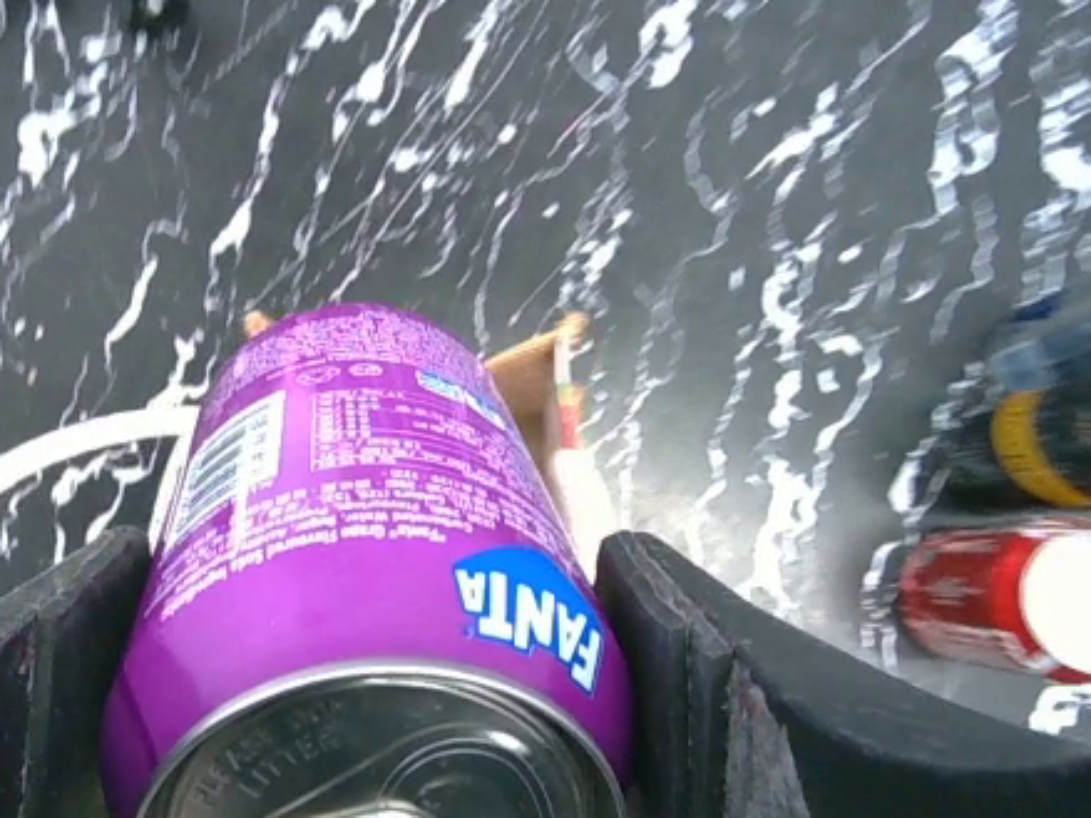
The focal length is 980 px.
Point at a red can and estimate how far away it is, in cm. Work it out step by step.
Location: (1057, 597)
Edges: (1042, 520), (1042, 675)
Size in the image = 675 - 520 = 155 px
Actual size ≈ 5.8 cm
Distance from the camera = focal length × actual size / size in the image = 980 × 5.8 / 155 = 36.7 cm
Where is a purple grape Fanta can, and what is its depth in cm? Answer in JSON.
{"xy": [371, 714], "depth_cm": 9.5}
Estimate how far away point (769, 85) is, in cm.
51.5
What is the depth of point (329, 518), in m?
0.11
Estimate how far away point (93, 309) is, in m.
0.53
